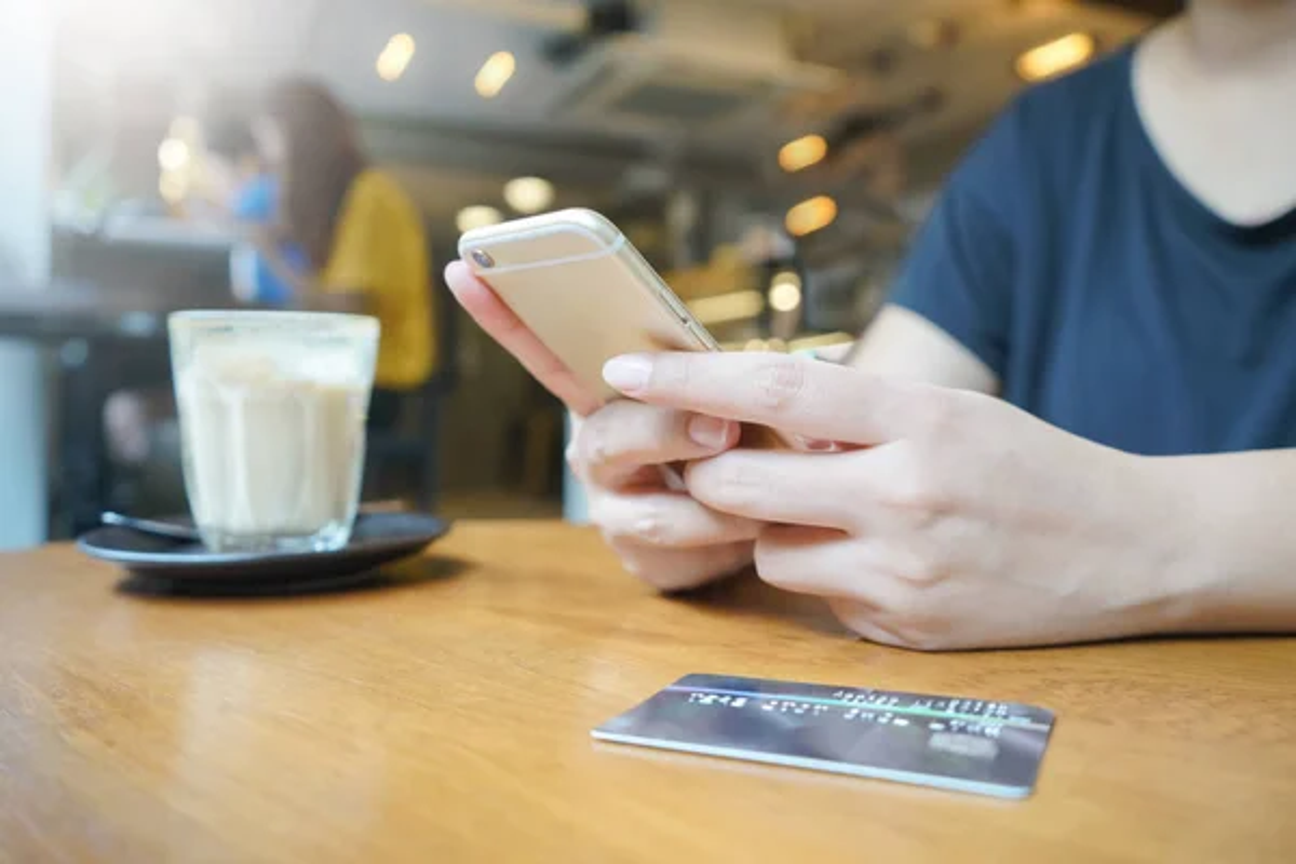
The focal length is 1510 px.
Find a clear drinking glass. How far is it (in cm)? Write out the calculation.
Position in the image: (273, 424)
Endpoints: (268, 312), (277, 549)
Span in pixels = √((277 − 268)² + (549 − 312)²) = 237 px
Actual span ≈ 7.8 cm
Distance from the camera = focal length × actual span ÷ span in pixels = 1510 × 7.8 ÷ 237 = 49.7 cm
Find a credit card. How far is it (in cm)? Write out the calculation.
Position in the image: (847, 731)
Endpoints: (601, 726), (1042, 748)
Span in pixels = √((1042 − 601)² + (748 − 726)²) = 442 px
Actual span ≈ 9.1 cm
Distance from the camera = focal length × actual span ÷ span in pixels = 1510 × 9.1 ÷ 442 = 31.1 cm
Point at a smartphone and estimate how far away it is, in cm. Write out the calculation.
Position in the image: (592, 297)
Endpoints: (484, 227), (834, 448)
Span in pixels = √((834 − 484)² + (448 − 227)²) = 414 px
Actual span ≈ 10.5 cm
Distance from the camera = focal length × actual span ÷ span in pixels = 1510 × 10.5 ÷ 414 = 38.3 cm
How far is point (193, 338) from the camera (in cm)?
49.3
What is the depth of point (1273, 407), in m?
0.571
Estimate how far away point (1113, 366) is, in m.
0.612
